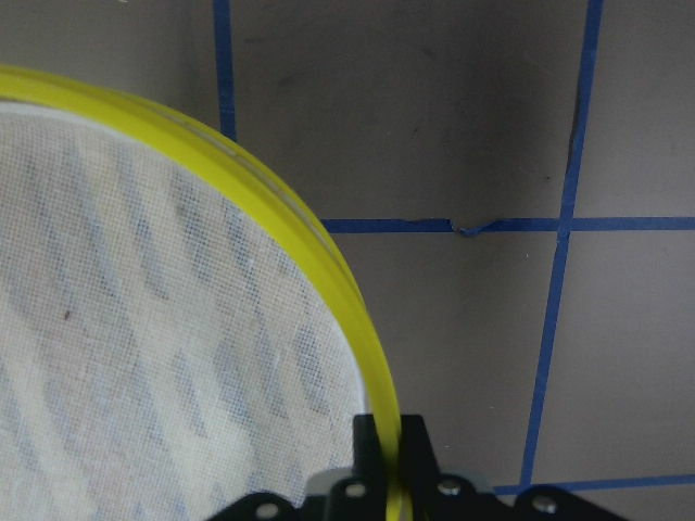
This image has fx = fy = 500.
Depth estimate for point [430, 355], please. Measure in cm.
Estimated at 39.0 centimetres.
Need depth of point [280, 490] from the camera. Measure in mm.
It's about 180 millimetres away.
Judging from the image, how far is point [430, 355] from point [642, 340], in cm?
I'd say 17.2 centimetres.
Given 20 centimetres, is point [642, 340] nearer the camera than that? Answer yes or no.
no
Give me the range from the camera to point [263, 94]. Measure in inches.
That's 12.7 inches.
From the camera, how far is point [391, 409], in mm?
Roughly 137 millimetres from the viewpoint.
